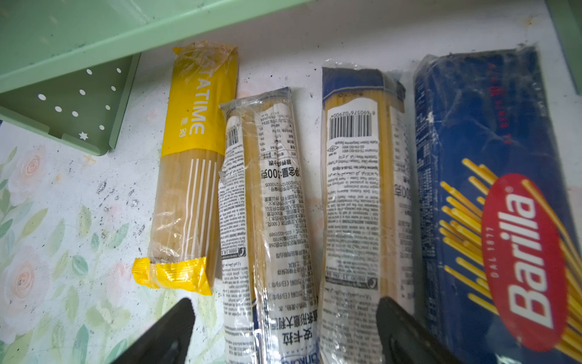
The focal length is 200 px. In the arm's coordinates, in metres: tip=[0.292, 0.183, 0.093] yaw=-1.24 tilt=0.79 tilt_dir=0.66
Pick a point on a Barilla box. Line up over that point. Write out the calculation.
Barilla box: pixel (491, 188)
Where the gripper would land: (310, 286)
Error right in the picture: about 0.113 m
Error up in the picture: about 0.056 m
Picture right, in the arm's axes = (cos(yaw), sin(yaw)) = (cos(-1.24), sin(-1.24)) = (0.325, -0.946)
Picture up, in the arm's axes = (-sin(yaw), cos(yaw)) = (0.946, 0.325)
Move = error right * picture right + error up * picture up = 0.113 * (0.325, -0.946) + 0.056 * (0.946, 0.325) = (0.090, -0.089) m
Goal = tip + move = (0.292, 0.183) + (0.090, -0.089) = (0.382, 0.094) m
Length of the move = sqrt(0.090^2 + (-0.089)^2) = 0.127 m
Lined up before the move (within 0.02 m)? 0.127 >= 0.02, so no
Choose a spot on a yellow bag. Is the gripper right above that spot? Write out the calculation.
Yellow bag: pixel (195, 158)
Where the gripper would land: (310, 286)
Error right in the picture: about -0.108 m
Error up in the picture: about 0.108 m
Picture right, in the arm's axes = (cos(yaw), sin(yaw)) = (cos(-1.24), sin(-1.24)) = (0.325, -0.946)
Picture up, in the arm's axes = (-sin(yaw), cos(yaw)) = (0.946, 0.325)
Move = error right * picture right + error up * picture up = -0.108 * (0.325, -0.946) + 0.108 * (0.946, 0.325) = (0.067, 0.137) m
Goal = tip + move = (0.292, 0.183) + (0.067, 0.137) = (0.359, 0.320) m
Length of the move = sqrt(0.067^2 + 0.137^2) = 0.153 m
Lined up (within 0.02 m)? 0.153 >= 0.02, so no
